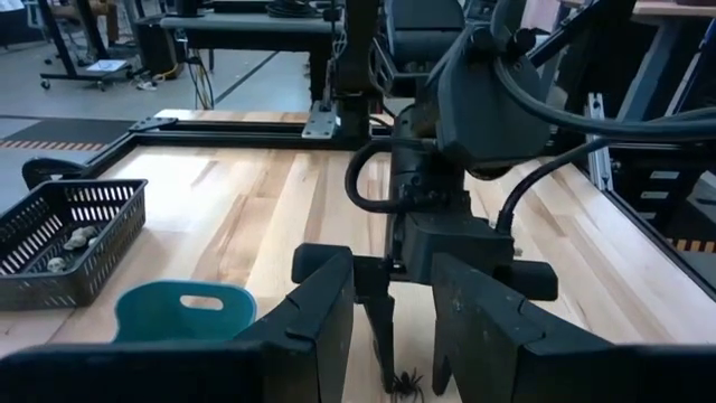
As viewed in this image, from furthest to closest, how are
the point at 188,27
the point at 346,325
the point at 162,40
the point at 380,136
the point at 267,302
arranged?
the point at 162,40
the point at 188,27
the point at 380,136
the point at 267,302
the point at 346,325

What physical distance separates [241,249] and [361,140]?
0.292 m

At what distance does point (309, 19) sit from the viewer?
865 millimetres

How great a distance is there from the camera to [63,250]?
37.9 cm

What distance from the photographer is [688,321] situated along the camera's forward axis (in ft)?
1.053

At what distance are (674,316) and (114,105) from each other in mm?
3867

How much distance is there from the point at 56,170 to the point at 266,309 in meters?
0.380

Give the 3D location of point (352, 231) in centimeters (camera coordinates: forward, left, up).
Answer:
(42.2, 1.0, -3.1)

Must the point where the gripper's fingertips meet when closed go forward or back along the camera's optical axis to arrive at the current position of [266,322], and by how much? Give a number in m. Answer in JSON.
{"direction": "back", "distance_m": 0.045}

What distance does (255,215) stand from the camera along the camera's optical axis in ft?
1.456

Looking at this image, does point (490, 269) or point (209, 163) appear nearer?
point (490, 269)

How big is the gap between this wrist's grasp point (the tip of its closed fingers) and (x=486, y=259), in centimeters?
10.3

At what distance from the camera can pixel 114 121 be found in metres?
2.875

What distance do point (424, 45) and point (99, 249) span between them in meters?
0.324

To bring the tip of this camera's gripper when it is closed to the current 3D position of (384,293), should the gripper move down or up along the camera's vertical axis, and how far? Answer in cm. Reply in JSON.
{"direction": "down", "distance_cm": 4.0}

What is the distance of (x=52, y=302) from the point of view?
309mm

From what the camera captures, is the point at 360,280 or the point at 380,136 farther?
the point at 380,136

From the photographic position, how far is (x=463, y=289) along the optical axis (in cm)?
8.0

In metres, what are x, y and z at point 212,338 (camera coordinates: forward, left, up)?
(0.285, 0.118, -0.106)

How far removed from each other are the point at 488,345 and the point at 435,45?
236 mm

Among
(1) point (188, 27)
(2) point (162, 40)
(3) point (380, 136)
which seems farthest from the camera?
(2) point (162, 40)

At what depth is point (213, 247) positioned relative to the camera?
1.285 feet

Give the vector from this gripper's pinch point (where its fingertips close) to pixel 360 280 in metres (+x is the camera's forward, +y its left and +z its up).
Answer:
(0.132, 0.010, -0.031)

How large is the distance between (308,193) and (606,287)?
1.170ft

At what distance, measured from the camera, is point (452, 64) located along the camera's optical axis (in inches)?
7.27

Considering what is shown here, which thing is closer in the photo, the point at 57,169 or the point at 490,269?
the point at 490,269

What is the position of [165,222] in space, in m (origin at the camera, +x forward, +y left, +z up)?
(0.428, 0.233, -0.021)
